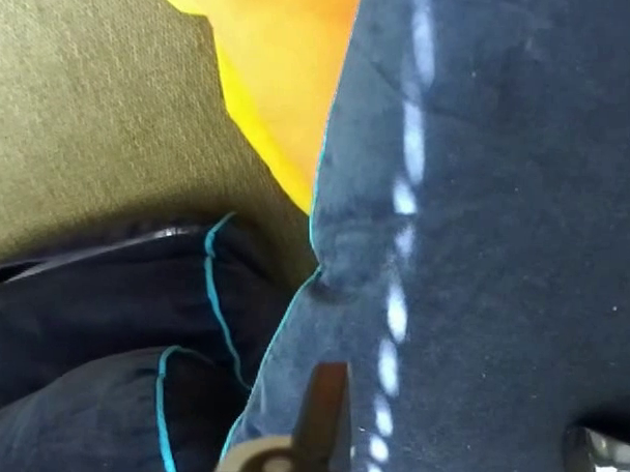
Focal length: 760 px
- farther from camera (the spot at (337,354) vs the spot at (64,349)): spot at (64,349)
- closer one (the spot at (7,411), the spot at (469,415)): spot at (469,415)
- the spot at (154,211) or the spot at (379,81) nearer camera: spot at (379,81)
